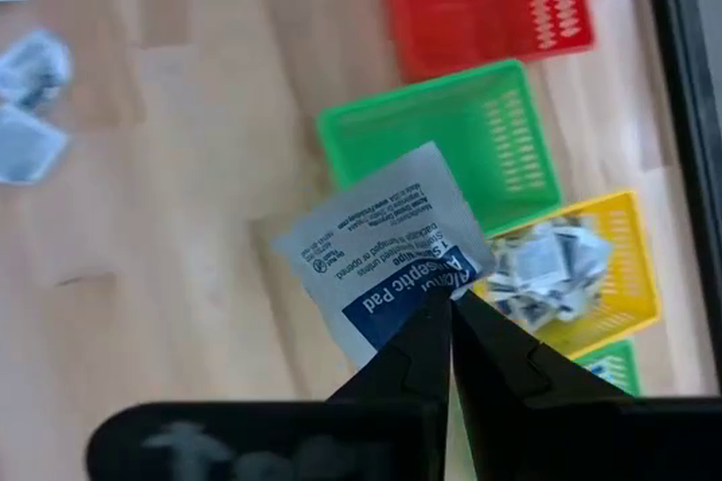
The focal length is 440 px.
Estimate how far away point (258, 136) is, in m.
0.31
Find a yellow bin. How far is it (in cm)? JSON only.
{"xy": [624, 313], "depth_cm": 37.2}
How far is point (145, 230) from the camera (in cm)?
29.3
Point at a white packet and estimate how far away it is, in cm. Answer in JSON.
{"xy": [26, 143], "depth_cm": 26.9}
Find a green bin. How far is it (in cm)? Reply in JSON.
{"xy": [468, 112], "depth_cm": 35.8}
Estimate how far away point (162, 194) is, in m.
0.30
